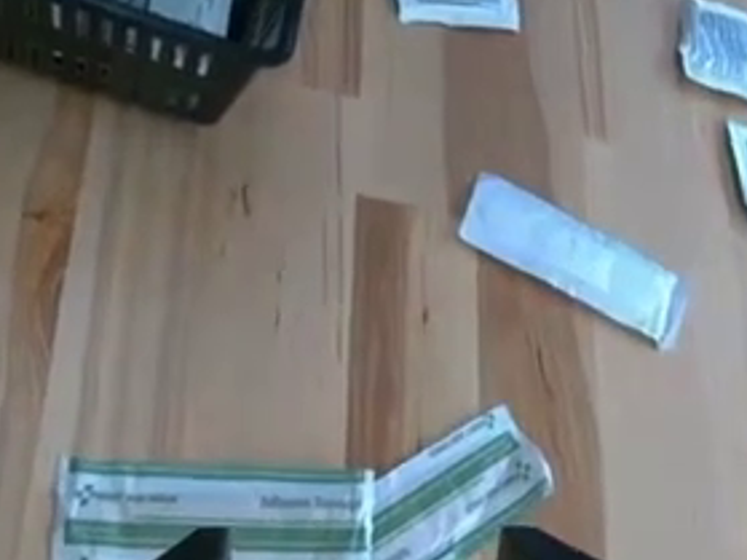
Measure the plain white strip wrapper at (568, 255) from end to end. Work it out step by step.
True size ≈ 8.7 cm
Edge pixels: (471, 203), (681, 317)
Size in the image = √((681 − 471)² + (317 − 203)²) = 239 px
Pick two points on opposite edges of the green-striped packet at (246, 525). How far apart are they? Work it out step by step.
True size ≈ 8.8 cm
Edge pixels: (56, 520), (372, 529)
Size in the image = √((372 − 56)² + (529 − 520)²) = 316 px
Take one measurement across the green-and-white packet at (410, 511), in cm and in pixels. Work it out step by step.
True size ≈ 3.1 cm
Edge pixels: (384, 475), (446, 559)
Size in the image = √((446 − 384)² + (559 − 475)²) = 104 px
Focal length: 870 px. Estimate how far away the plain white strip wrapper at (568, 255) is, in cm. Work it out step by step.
Distance from the camera = focal length × true size / size in the image = 870 × 8.7 / 239 = 31.7 cm
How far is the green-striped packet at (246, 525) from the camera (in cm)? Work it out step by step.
Distance from the camera = focal length × true size / size in the image = 870 × 8.8 / 316 = 24.2 cm
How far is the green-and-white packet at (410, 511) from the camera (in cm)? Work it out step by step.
Distance from the camera = focal length × true size / size in the image = 870 × 3.1 / 104 = 25.9 cm
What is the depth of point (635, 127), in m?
0.337
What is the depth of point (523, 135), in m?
0.320
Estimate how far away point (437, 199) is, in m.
0.300
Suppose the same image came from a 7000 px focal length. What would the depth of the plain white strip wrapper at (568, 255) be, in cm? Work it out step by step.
Distance from the camera = focal length × true size / size in the image = 7000 × 8.7 / 239 = 254.8 cm
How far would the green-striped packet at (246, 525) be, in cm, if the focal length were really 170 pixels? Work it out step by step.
Distance from the camera = focal length × true size / size in the image = 170 × 8.8 / 316 = 4.7 cm
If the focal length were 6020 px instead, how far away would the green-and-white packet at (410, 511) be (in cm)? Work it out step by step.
Distance from the camera = focal length × true size / size in the image = 6020 × 3.1 / 104 = 179.4 cm
